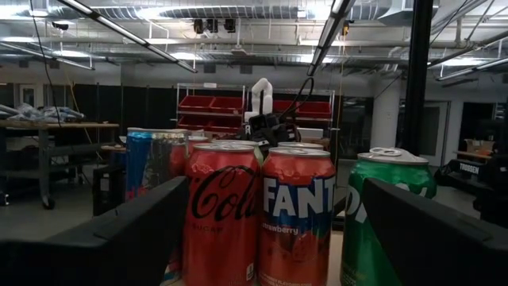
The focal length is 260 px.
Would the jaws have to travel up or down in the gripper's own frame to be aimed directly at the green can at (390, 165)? Down
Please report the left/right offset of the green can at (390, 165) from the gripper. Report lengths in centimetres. Right 9.8 cm
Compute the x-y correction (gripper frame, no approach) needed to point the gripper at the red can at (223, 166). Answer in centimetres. Left 3.6 cm and down 2.9 cm
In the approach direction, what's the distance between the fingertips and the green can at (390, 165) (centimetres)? About 9.1 cm
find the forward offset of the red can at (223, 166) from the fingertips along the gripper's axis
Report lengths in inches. About 3.4 in
